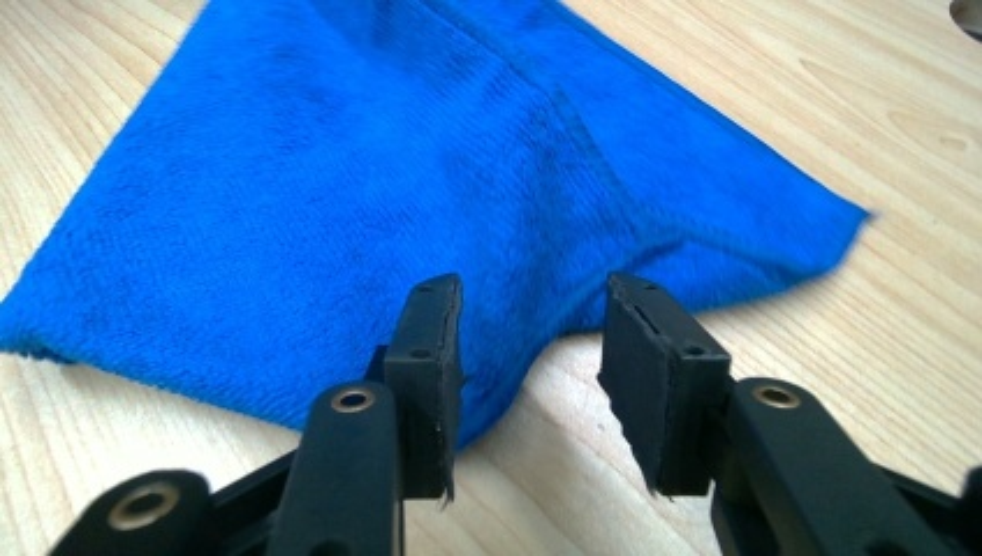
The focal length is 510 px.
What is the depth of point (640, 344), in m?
0.079
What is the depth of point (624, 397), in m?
0.085
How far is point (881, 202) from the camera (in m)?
0.170
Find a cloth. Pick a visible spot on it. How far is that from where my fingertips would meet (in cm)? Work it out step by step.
Where the fingertips would meet: pixel (530, 307), depth: about 11.2 cm
Cloth: pixel (406, 174), depth: about 15.8 cm
Forward = object depth - fingertip depth = 15.8 - 11.2 = 4.6 cm
Right of the fingertips: about -3.5 cm
Down from the fingertips: about -3.9 cm
Total distance = sqrt(forward^2 + right^2 + down^2) = sqrt(4.6^2 + (-3.5)^2 + (-3.9)^2) = 7.0 cm
